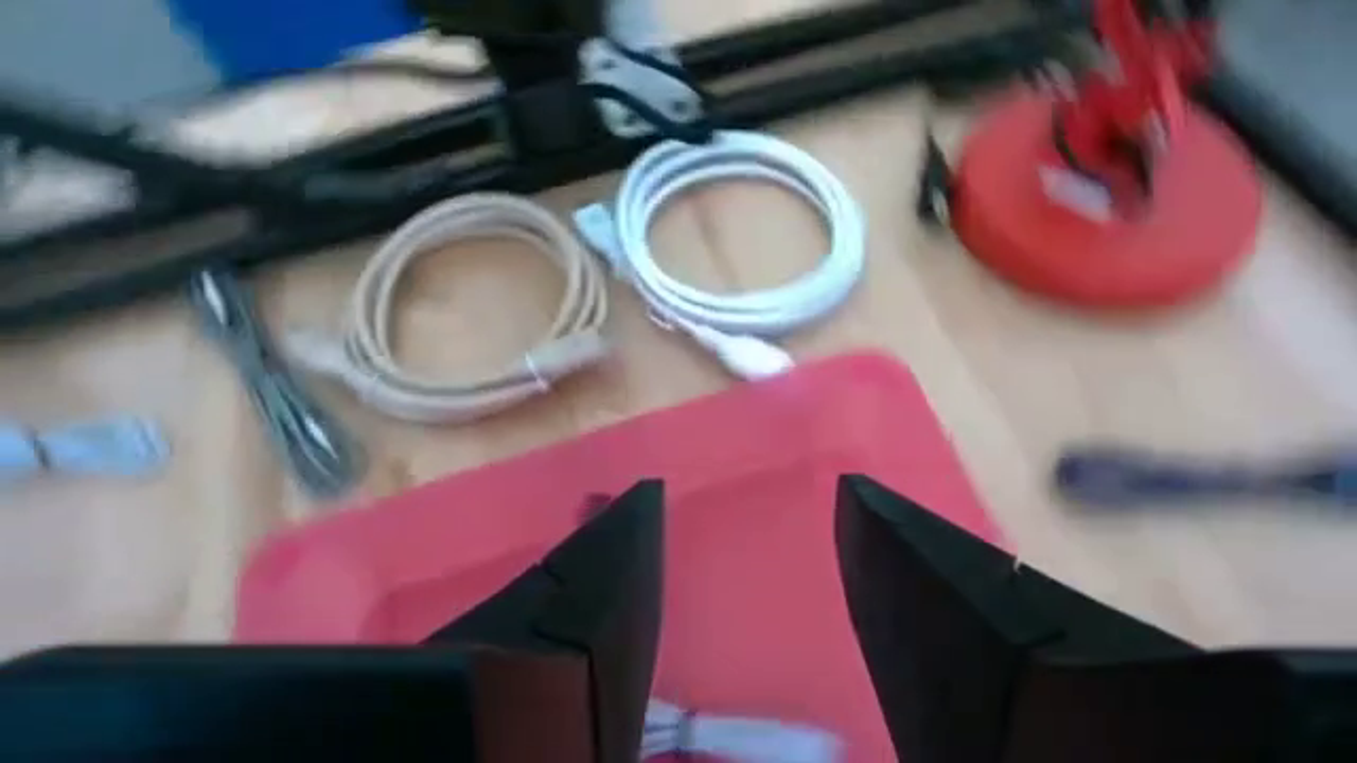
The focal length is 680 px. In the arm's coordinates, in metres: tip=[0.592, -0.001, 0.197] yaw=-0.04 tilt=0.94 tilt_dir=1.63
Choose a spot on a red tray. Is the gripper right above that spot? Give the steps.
Red tray: at (374, 573)
Spot straight below the gripper: (772, 685)
Offset right in the picture ≈ -0.159 m
Offset up in the picture ≈ 0.042 m
Picture right, in the arm's axes = (cos(yaw), sin(yaw)) = (cos(-0.04), sin(-0.04)) = (0.999, -0.040)
Picture up, in the arm's axes = (-sin(yaw), cos(yaw)) = (0.040, 0.999)
Move = offset right × picture right + offset up × picture up = -0.159 × (0.999, -0.040) + 0.042 × (0.040, 0.999) = (-0.157, 0.048) m
Goal = tip + move = (0.592, -0.001) + (-0.157, 0.048) = (0.435, 0.047) m
Distance to move = √((-0.157)² + 0.048²) = 0.164 m
Lined up (within 0.02 m)? 0.164 ≥ 0.02, so no
